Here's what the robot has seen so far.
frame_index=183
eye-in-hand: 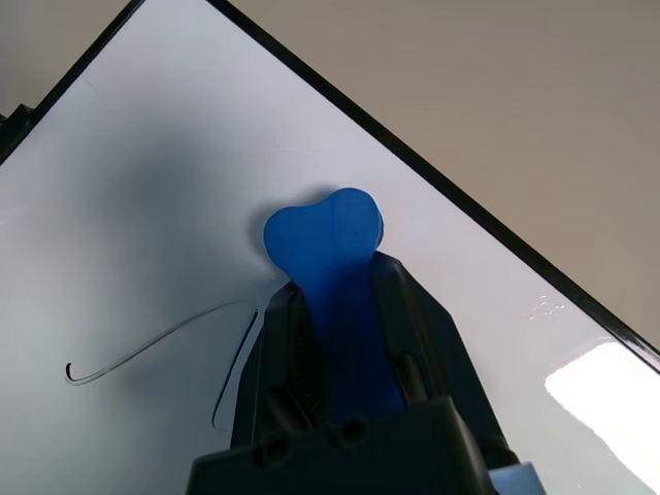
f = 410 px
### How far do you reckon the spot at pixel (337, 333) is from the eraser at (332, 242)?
0.028 m

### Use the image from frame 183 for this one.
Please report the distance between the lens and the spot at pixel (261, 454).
0.066 m

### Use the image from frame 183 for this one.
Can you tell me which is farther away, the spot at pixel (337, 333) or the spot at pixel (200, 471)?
the spot at pixel (337, 333)

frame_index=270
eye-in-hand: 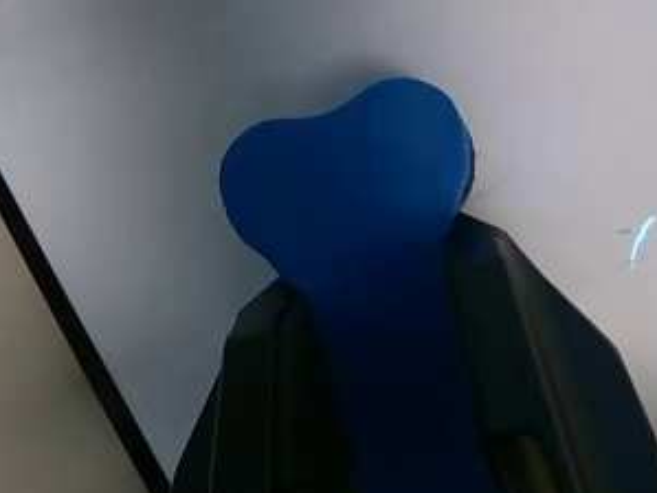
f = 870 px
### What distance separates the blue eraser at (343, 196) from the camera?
0.121 m

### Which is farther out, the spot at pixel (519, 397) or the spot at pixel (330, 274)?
the spot at pixel (330, 274)

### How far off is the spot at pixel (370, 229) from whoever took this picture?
0.121 m

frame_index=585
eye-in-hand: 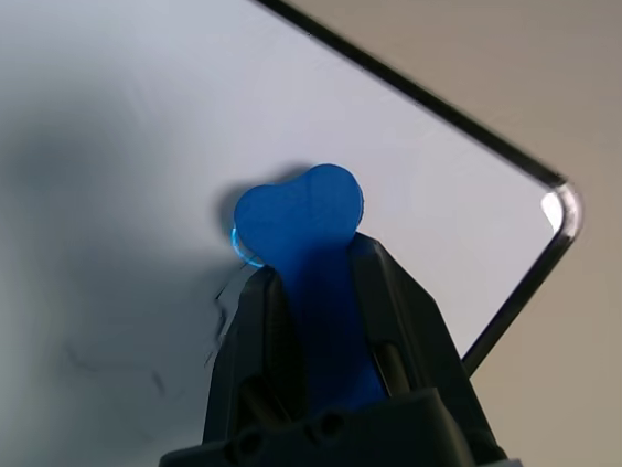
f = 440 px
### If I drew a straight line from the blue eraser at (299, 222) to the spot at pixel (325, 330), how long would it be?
0.031 m

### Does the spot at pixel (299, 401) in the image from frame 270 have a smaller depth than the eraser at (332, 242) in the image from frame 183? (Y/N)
Y

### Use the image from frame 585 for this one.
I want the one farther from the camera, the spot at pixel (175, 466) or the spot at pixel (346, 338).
the spot at pixel (346, 338)

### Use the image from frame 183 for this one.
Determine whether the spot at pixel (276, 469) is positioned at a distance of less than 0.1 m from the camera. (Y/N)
Y

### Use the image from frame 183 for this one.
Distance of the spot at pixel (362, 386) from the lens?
0.123 m

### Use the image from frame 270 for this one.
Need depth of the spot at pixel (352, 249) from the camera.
0.121 m

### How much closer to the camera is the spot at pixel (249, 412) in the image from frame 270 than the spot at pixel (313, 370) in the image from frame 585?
0.021 m

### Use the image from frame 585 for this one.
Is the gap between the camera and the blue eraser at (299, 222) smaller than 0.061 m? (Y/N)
N

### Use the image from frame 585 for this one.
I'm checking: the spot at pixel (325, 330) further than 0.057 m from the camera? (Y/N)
Y

